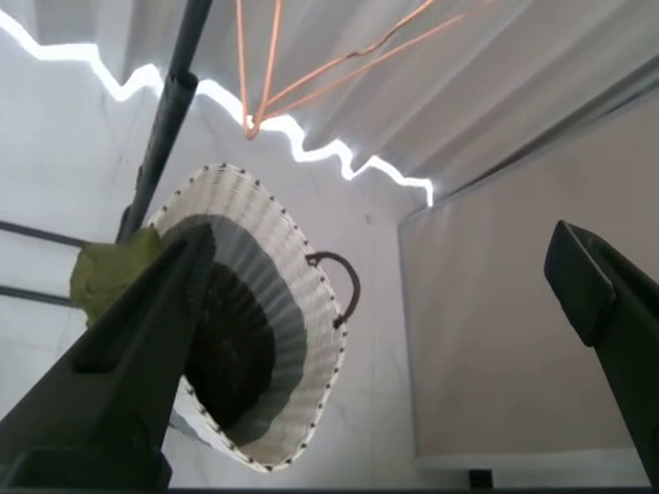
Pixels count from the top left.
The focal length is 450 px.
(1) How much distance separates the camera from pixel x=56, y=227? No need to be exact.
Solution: 1.1 meters.
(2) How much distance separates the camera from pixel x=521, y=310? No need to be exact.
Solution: 1.2 meters.
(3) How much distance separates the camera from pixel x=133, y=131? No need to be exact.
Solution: 1.2 meters.
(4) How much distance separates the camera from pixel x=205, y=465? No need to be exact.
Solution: 1.0 meters.
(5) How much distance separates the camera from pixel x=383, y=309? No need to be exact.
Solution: 1.4 meters.
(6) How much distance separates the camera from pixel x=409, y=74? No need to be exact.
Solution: 1.2 meters.
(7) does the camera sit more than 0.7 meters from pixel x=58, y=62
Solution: Yes.
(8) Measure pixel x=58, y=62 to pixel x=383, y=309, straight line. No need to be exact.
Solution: 1.2 meters.
